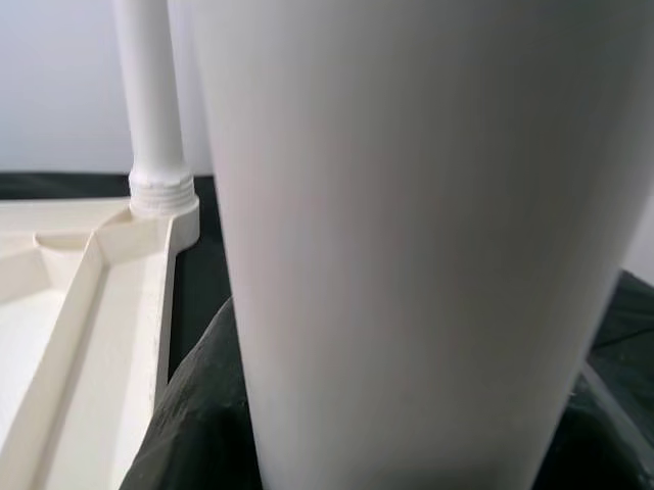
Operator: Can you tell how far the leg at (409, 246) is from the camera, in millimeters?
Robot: I'd estimate 46 mm.
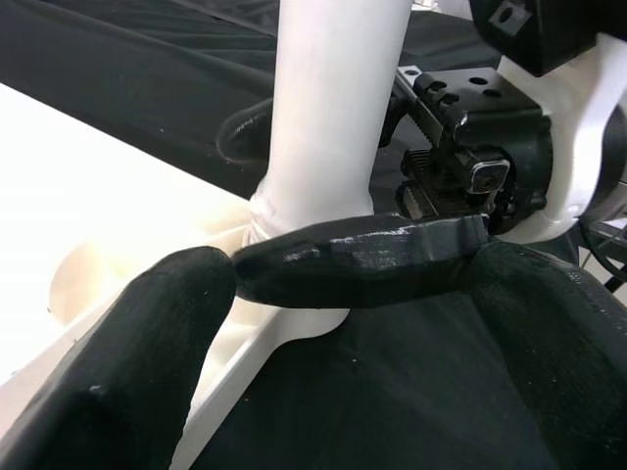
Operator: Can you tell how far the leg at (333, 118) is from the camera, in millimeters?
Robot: I'd estimate 124 mm.
